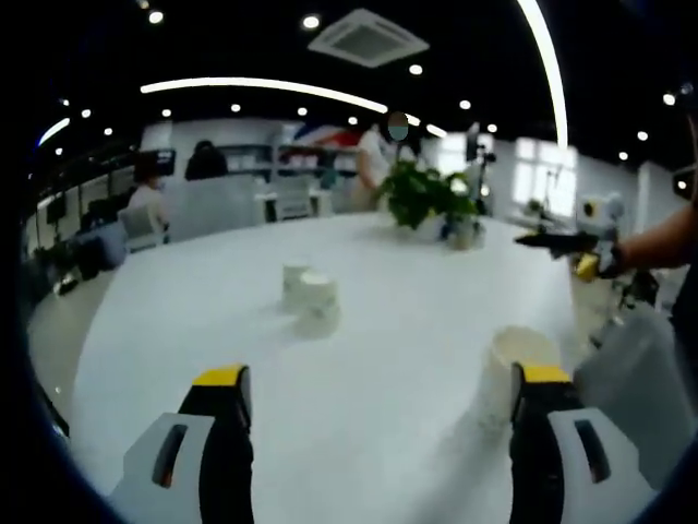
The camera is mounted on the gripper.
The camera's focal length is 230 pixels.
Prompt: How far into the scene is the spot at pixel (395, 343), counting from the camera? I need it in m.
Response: 0.318 meters.

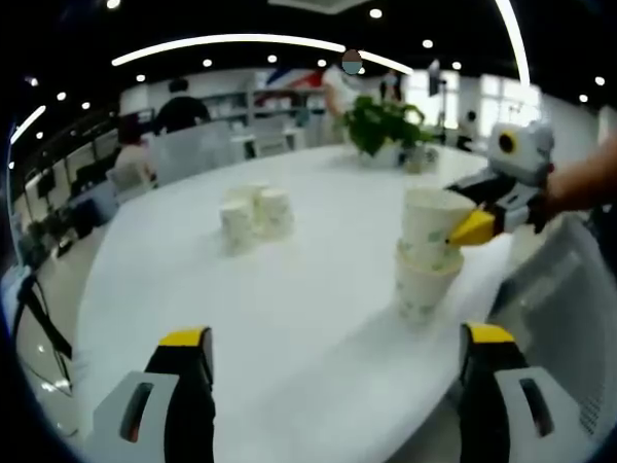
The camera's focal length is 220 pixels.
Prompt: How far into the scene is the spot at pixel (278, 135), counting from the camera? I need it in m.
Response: 2.892 meters.

